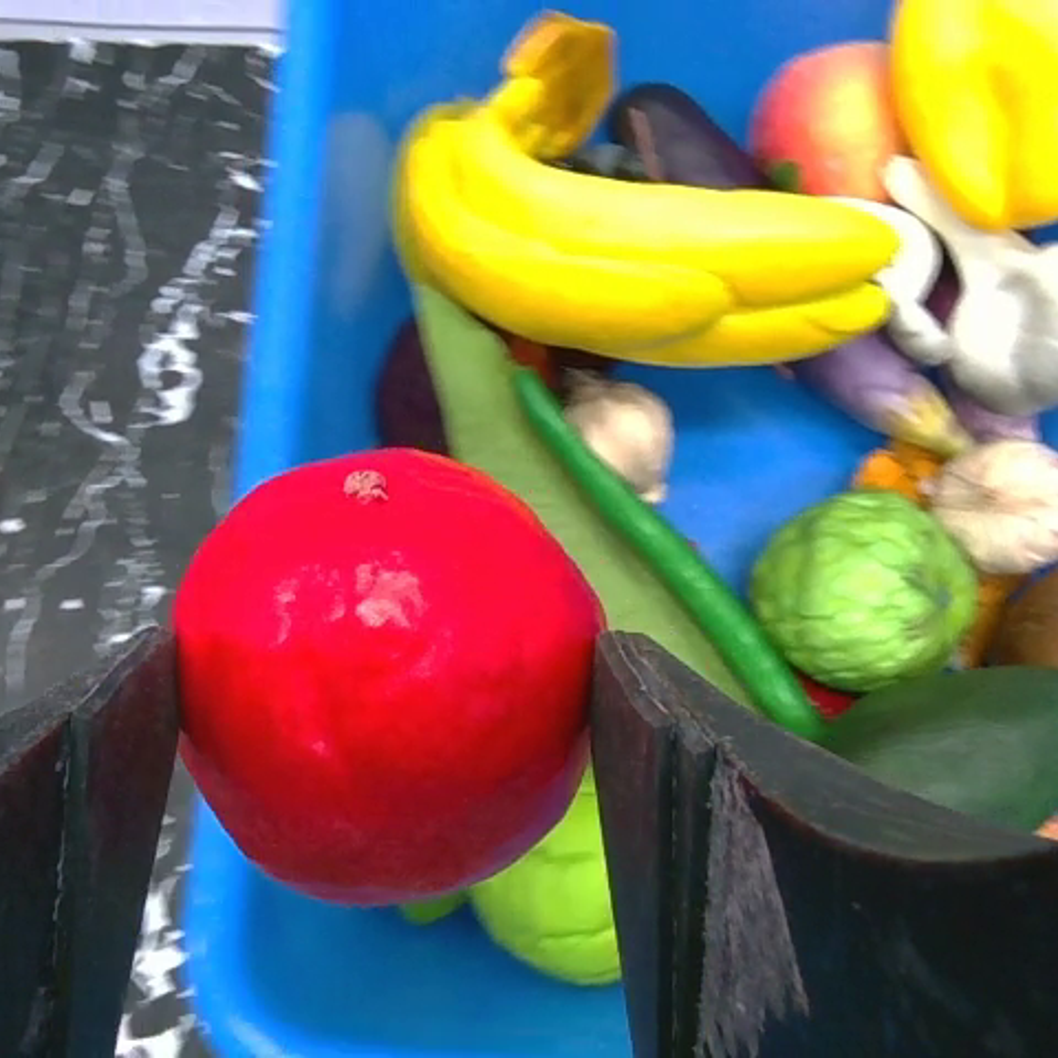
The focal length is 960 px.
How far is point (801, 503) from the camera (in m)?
0.388
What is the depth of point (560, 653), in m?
0.138
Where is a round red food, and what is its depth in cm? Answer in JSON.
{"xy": [384, 600], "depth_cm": 12.8}
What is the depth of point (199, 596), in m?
0.139
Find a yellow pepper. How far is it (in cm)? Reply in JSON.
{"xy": [1028, 78], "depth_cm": 29.6}
